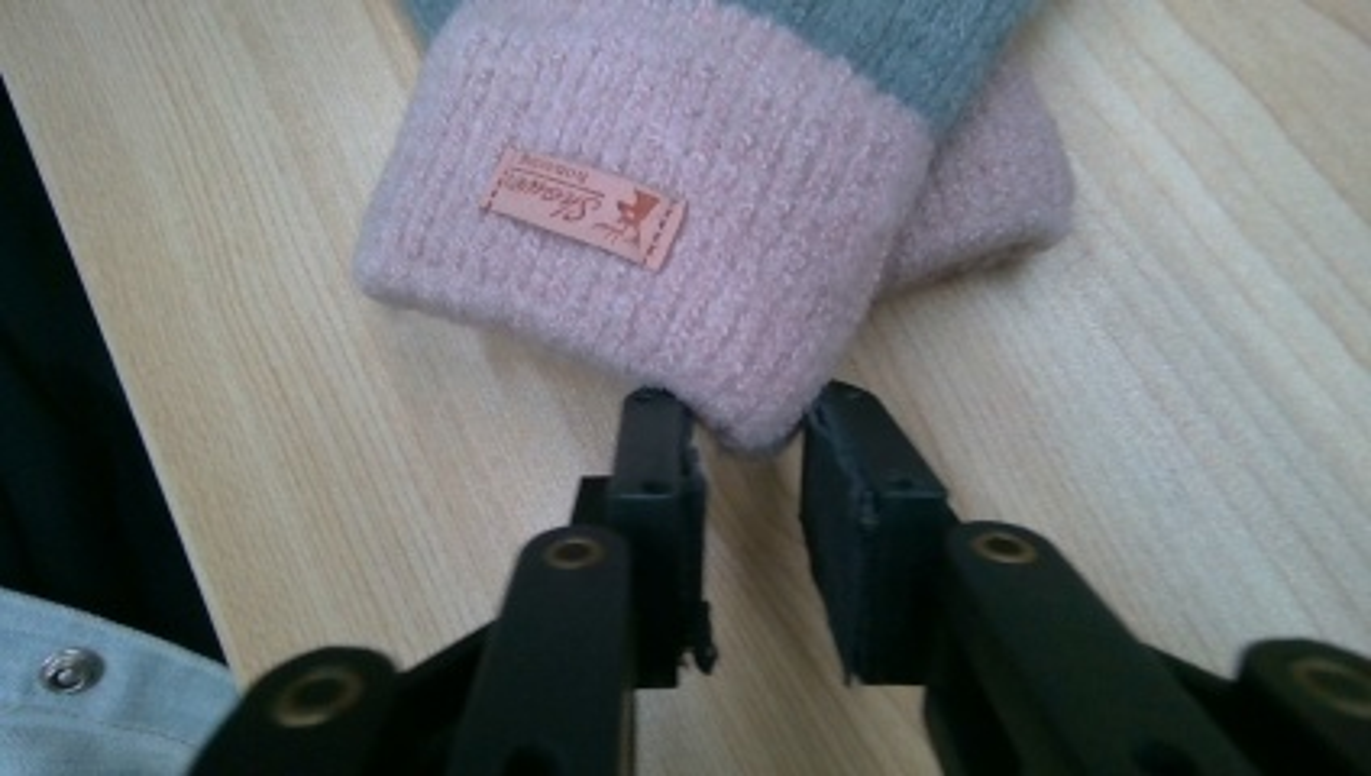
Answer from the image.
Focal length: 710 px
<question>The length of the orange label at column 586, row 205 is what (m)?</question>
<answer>0.029 m</answer>
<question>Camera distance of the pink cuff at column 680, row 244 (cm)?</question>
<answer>10.5 cm</answer>
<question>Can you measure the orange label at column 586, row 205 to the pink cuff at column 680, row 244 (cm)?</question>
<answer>1.5 cm</answer>
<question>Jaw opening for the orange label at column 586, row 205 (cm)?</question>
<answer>1.1 cm</answer>
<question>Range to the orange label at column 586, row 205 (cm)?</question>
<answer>10.5 cm</answer>
